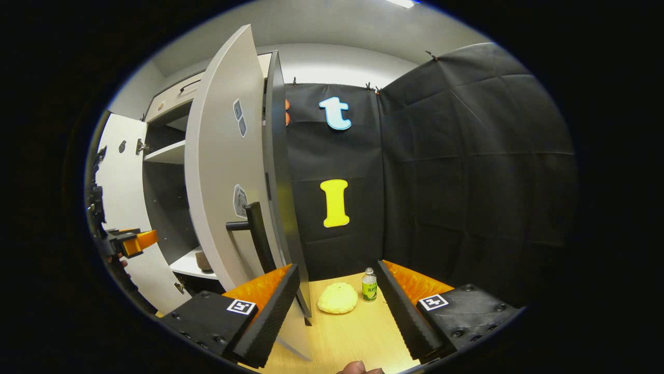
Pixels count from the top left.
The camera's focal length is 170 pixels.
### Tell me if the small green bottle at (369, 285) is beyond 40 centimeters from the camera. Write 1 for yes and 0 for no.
1

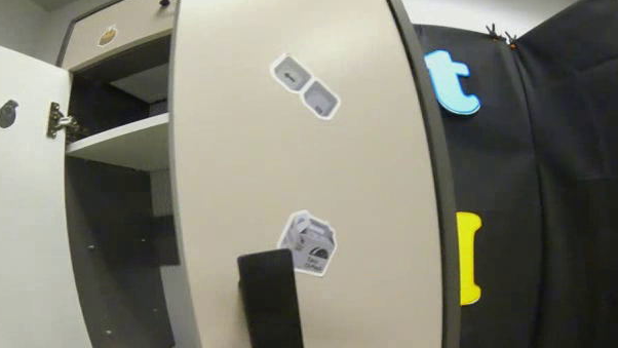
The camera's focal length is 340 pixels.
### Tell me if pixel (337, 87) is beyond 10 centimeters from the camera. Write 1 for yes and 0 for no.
1

